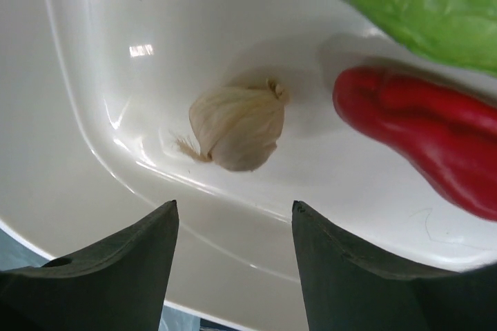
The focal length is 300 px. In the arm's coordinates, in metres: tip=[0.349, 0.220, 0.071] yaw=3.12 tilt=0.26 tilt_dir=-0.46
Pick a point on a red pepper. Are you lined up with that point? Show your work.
Red pepper: pixel (462, 139)
Where the gripper would land: (243, 143)
Error right in the picture: about 0.093 m
Error up in the picture: about 0.045 m
Picture right, in the arm's axes = (cos(yaw), sin(yaw)) = (cos(3.12), sin(3.12)) = (-1.000, 0.022)
Picture up, in the arm's axes = (-sin(yaw), cos(yaw)) = (-0.022, -1.000)
Move = error right * picture right + error up * picture up = 0.093 * (-1.000, 0.022) + 0.045 * (-0.022, -1.000) = (-0.094, -0.043) m
New position = tip + move = (0.349, 0.220) + (-0.094, -0.043) = (0.255, 0.177) m
Distance to move = sqrt((-0.094)^2 + (-0.043)^2) = 0.103 m
Lined up (within 0.02 m)? 0.103 >= 0.02, so no
